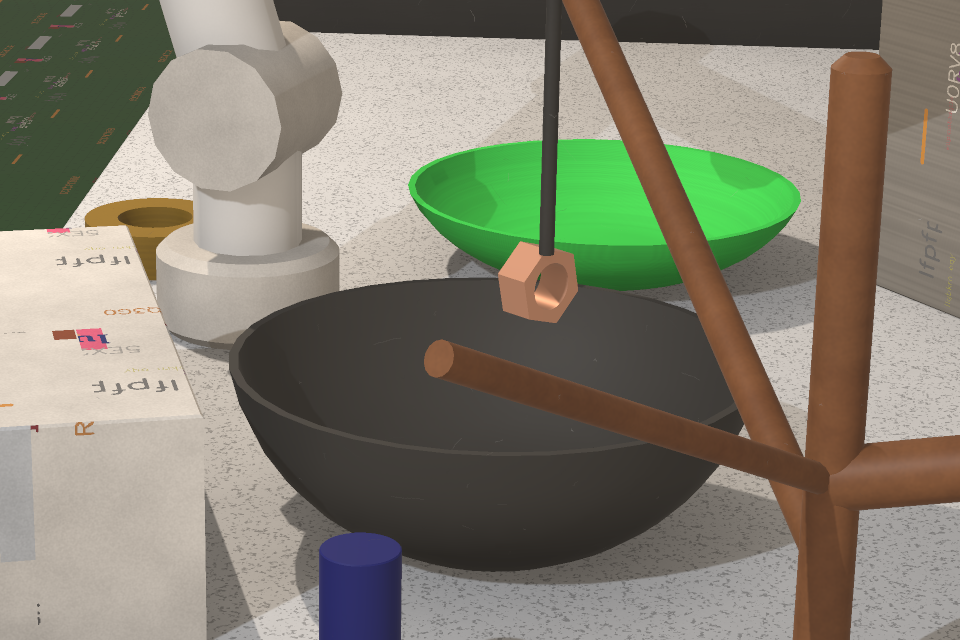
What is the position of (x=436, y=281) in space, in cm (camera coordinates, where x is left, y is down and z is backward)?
(1.5, -1.3, -89.1)

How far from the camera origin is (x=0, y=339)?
0.782 metres

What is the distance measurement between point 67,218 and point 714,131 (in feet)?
7.622

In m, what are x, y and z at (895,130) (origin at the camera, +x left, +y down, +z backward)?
(-0.173, -0.079, -1.062)

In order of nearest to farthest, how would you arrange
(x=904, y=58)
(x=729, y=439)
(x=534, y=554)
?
(x=729, y=439) → (x=534, y=554) → (x=904, y=58)

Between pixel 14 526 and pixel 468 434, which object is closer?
pixel 14 526

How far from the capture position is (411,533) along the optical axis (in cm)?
76.5

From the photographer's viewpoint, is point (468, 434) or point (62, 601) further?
point (468, 434)

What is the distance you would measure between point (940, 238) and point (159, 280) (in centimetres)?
31.9

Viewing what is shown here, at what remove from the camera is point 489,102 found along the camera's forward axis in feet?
4.545

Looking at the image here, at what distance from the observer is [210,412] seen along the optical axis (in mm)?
927

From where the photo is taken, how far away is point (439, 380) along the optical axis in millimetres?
888

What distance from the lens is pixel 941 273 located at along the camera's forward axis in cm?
105.2

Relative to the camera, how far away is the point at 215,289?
3.220 feet

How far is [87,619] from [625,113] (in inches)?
11.95

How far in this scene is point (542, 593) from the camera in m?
0.785

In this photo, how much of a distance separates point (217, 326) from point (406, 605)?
9.50 inches
